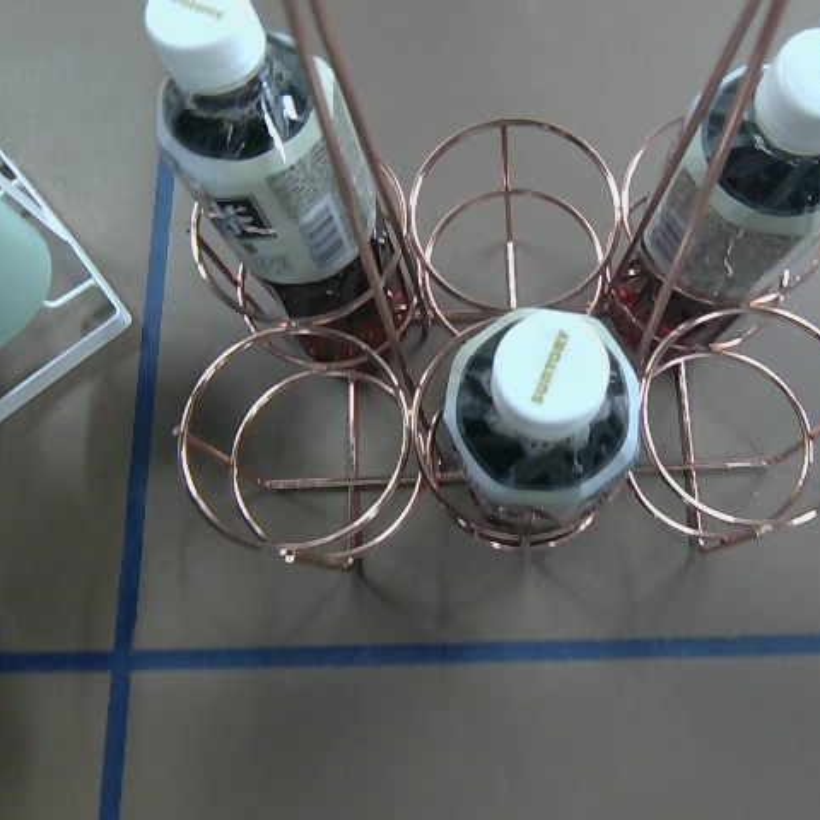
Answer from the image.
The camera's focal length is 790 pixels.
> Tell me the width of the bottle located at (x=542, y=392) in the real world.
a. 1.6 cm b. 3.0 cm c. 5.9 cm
c. 5.9 cm
